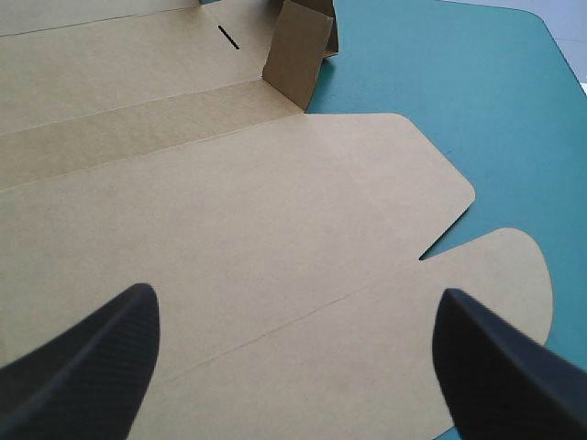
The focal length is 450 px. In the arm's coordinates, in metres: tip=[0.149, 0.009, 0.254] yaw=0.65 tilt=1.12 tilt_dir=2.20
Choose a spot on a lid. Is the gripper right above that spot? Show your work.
Lid: pixel (275, 211)
Spot straight below the gripper: below the image
Error right in the image ~ -0.005 m
Error up in the image ~ 0.188 m
Image right, in the arm's axes = (cos(yaw), sin(yaw)) = (cos(0.65), sin(0.65)) = (0.796, 0.605)
Image up, in the arm's axes = (-sin(yaw), cos(yaw)) = (-0.605, 0.796)
Move = error right * image right + error up * image up = -0.005 * (0.796, 0.605) + 0.188 * (-0.605, 0.796) = (-0.118, 0.147) m
Target = tip + move = (0.149, 0.009) + (-0.118, 0.147) = (0.031, 0.156) m
Distance to move = sqrt((-0.118)**2 + 0.147**2) = 0.189 m
Lined up (within 0.02 m)? 0.189 >= 0.02, so no
